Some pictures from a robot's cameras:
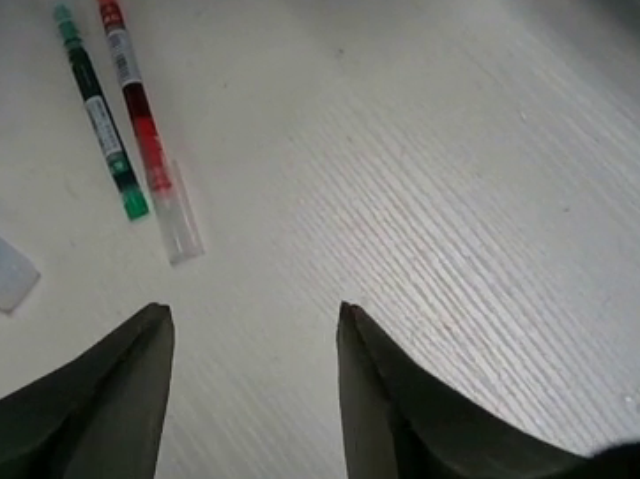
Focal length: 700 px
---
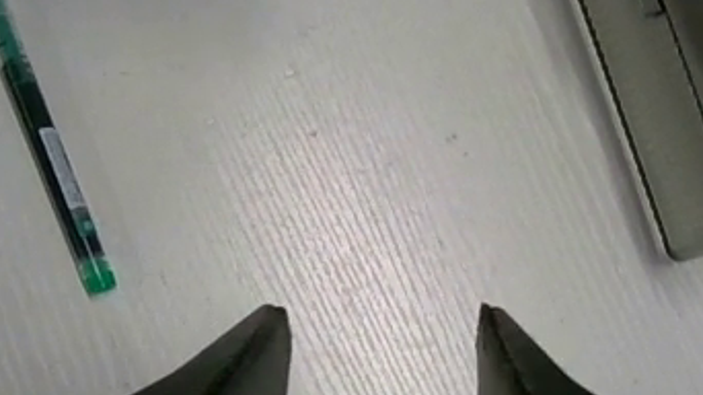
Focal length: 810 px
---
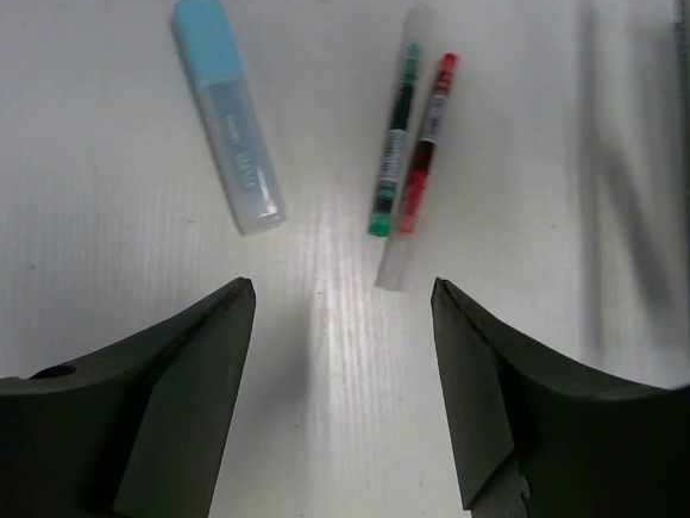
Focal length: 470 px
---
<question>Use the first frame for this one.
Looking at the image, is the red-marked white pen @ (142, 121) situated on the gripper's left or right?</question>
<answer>Left.</answer>
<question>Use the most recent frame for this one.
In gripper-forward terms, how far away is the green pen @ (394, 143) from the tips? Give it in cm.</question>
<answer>About 11.8 cm.</answer>
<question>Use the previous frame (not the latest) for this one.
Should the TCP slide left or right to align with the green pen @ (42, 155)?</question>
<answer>Left.</answer>
